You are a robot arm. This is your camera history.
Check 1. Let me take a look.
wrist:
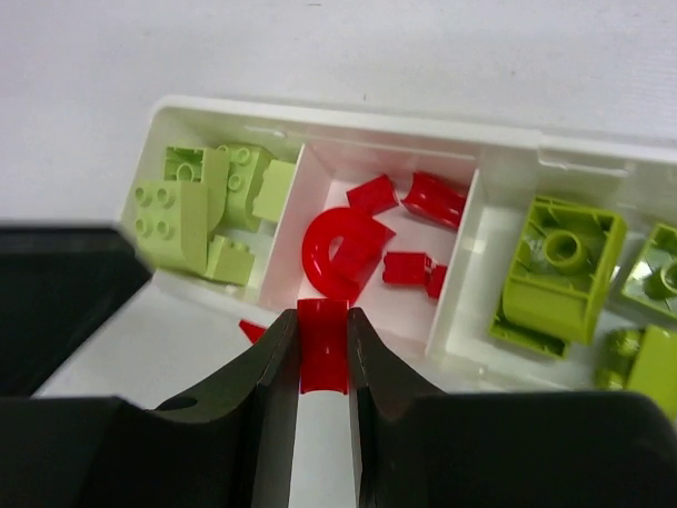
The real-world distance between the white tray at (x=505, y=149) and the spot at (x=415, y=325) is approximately 10 cm.
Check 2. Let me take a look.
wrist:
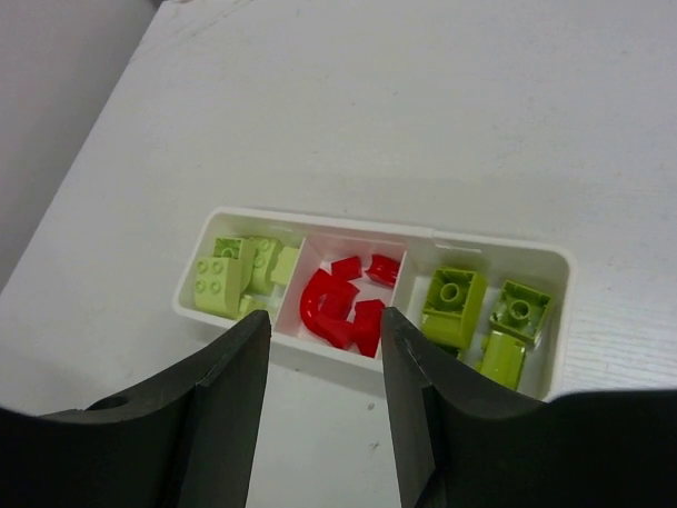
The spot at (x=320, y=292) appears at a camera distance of 35 cm.
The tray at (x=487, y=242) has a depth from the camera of 27 cm.
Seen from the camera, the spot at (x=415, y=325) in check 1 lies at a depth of 22 cm.
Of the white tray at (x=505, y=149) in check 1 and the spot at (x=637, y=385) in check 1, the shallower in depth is the spot at (x=637, y=385) in check 1.
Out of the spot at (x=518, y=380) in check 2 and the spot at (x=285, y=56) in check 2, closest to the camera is the spot at (x=518, y=380) in check 2.
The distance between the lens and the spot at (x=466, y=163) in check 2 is 37 cm.
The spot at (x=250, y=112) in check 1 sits 21 cm from the camera.
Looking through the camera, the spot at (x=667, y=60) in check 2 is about 34 cm away.
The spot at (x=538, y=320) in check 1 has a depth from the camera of 17 cm.
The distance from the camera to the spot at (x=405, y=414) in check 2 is 10 cm.
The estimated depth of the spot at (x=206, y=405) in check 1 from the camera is 7 cm.
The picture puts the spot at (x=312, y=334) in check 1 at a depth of 14 cm.
